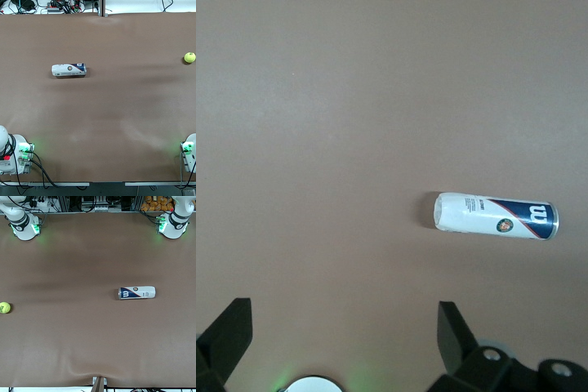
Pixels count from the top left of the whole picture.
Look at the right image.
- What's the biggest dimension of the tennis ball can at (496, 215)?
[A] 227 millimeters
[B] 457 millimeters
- [A] 227 millimeters
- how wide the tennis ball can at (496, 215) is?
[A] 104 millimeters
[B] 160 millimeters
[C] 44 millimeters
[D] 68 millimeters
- [D] 68 millimeters
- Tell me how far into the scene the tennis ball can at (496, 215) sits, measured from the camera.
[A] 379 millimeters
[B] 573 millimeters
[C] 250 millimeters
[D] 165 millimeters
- [B] 573 millimeters
